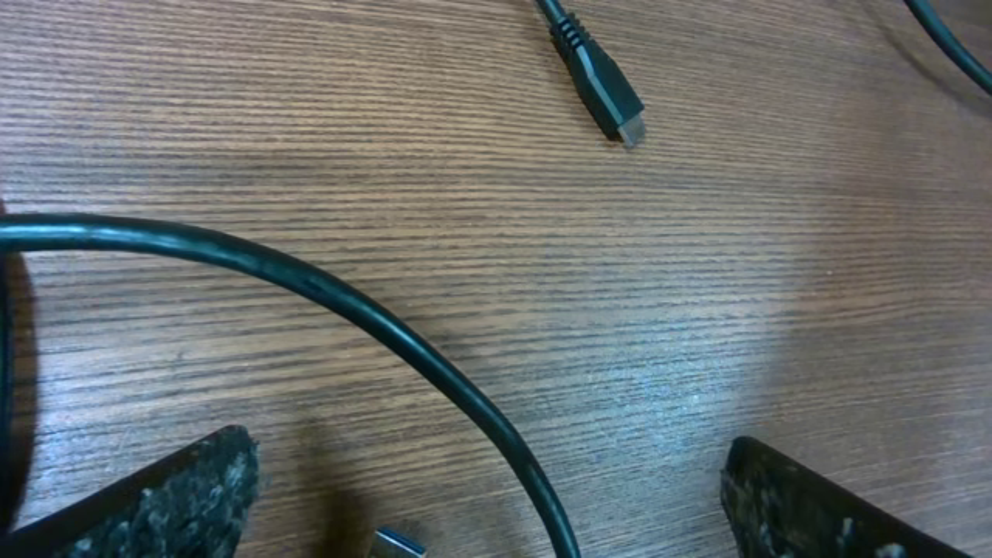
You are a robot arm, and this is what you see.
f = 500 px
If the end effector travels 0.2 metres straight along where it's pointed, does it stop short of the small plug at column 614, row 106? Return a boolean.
false

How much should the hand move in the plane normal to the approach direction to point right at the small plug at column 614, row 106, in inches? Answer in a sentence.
The in-plane displacement from the gripper axis to the small plug at column 614, row 106 amounts to 1.5 inches to the right and 2.1 inches up.

